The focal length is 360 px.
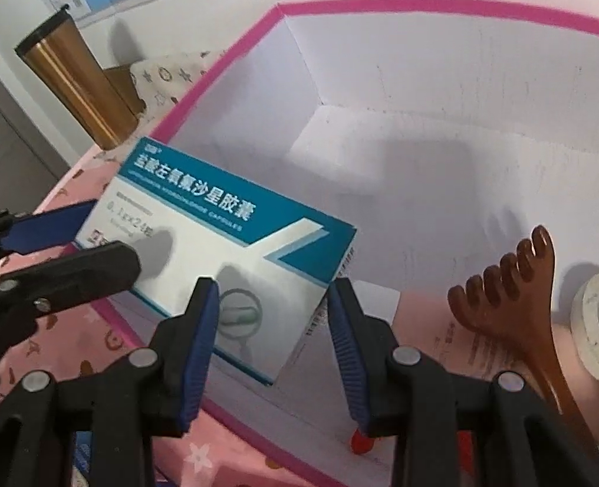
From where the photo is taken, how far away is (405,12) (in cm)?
19.0

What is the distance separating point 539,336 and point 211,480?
187 millimetres

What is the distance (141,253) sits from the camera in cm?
14.4

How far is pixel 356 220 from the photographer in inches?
9.53

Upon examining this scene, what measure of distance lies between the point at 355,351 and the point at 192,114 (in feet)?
0.58

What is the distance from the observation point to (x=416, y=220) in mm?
226

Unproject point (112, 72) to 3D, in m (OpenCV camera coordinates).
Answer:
(-0.290, -0.260, 0.465)

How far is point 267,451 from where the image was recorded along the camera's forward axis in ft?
0.29

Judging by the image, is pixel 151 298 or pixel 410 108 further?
pixel 410 108

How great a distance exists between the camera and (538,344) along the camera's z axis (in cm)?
12.5

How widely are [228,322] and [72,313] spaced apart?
23.5cm

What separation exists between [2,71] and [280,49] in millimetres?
1287

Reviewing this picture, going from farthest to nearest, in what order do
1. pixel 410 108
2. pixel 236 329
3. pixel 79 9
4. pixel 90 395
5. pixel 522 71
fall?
pixel 79 9
pixel 410 108
pixel 522 71
pixel 236 329
pixel 90 395

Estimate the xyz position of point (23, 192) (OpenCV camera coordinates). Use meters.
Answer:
(-1.079, -0.167, 1.115)

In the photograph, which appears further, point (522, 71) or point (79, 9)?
point (79, 9)

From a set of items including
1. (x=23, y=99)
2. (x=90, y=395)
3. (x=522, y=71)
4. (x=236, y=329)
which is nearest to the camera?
(x=90, y=395)

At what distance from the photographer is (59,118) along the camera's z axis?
100.5cm

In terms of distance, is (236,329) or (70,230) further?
(70,230)

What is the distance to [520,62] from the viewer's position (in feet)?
0.58

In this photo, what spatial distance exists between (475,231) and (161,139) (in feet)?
0.65

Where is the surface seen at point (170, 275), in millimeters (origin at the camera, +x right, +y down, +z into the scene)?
(-52, 13, 139)

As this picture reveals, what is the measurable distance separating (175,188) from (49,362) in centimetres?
23.8

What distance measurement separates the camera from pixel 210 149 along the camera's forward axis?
226mm
